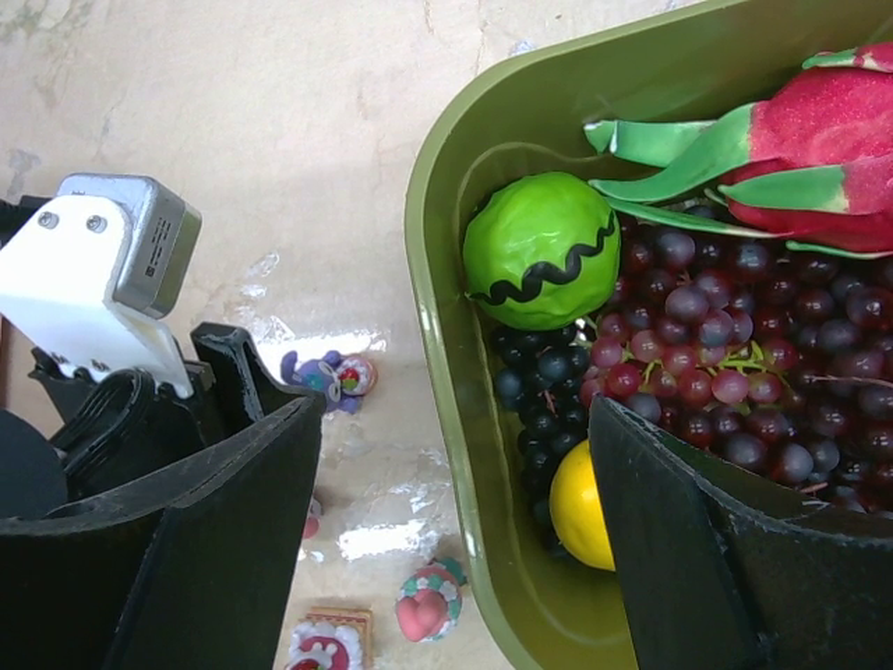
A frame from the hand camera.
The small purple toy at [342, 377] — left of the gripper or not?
Yes.
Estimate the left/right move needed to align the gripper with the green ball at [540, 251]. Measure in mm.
Maybe 39 millimeters to the right.
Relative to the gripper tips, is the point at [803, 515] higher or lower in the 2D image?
In the 2D image, the point at [803, 515] appears lower than the gripper tips.
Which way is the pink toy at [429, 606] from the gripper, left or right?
The answer is left.
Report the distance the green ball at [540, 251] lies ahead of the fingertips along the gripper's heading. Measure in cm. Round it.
Roughly 11 centimeters.
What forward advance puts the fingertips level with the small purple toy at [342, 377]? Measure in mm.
142 millimeters along the approach axis.
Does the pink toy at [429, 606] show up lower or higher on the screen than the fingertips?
In the image, the pink toy at [429, 606] appears lower than the fingertips.
